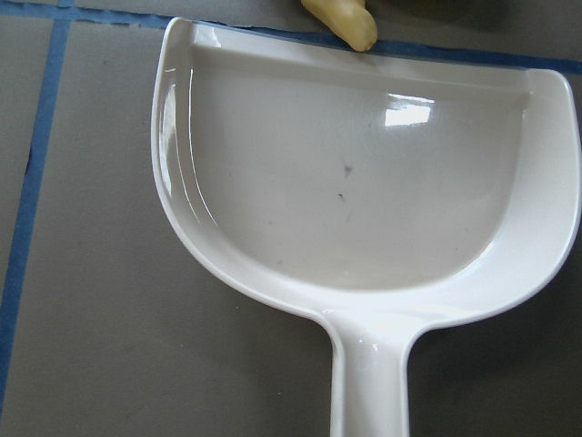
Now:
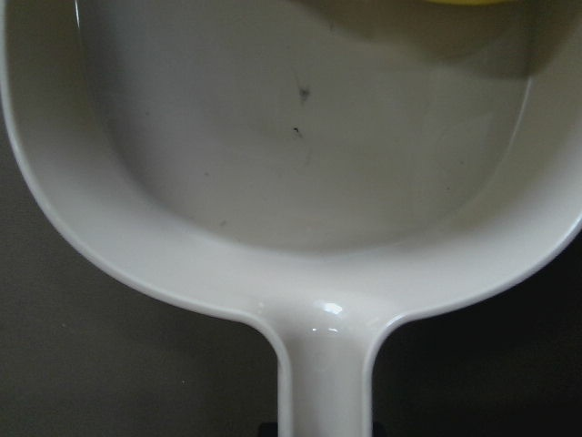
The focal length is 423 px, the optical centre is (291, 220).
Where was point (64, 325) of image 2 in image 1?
[180, 340]
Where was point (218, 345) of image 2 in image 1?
[304, 355]
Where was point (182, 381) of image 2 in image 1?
[275, 387]
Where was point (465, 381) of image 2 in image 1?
[506, 383]
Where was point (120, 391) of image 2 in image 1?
[224, 396]
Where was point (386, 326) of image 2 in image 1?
[447, 322]
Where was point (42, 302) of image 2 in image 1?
[163, 321]
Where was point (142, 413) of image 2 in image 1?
[242, 416]
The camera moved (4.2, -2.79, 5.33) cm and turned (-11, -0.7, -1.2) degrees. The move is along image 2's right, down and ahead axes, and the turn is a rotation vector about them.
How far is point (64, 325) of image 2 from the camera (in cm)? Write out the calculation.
In image 1: (180, 340)
Lens distortion: small
With the camera's turn undone = (180, 340) rotated by (11, 0.7, 1.2) degrees = (188, 253)
Disparity in x = 188 - 64 = 124 px
Pixels from centre = 188 - 291 = -103 px
Depth = (focal length * move right - pixels from centre * move ahead) / disparity = (423 * 4.2 - (-103) * 5.33) / 124 = (1776.6 - (-548.99)) / 124 = 2325.59 / 124 = 18.8 cm
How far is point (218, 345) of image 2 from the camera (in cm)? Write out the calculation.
In image 1: (304, 355)
Lens distortion: small
With the camera's turn undone = (304, 355) rotated by (11, 0.7, 1.2) degrees = (307, 270)
Disparity in x = 307 - 218 = 89 px
Pixels from centre = 307 - 291 = 16 px
Depth = (focal length * move right - pixels from centre * move ahead) / disparity = (423 * 4.2 - 16 * 5.33) / 89 = (1776.6 - 85.28) / 89 = 1691.32 / 89 = 19.0 cm
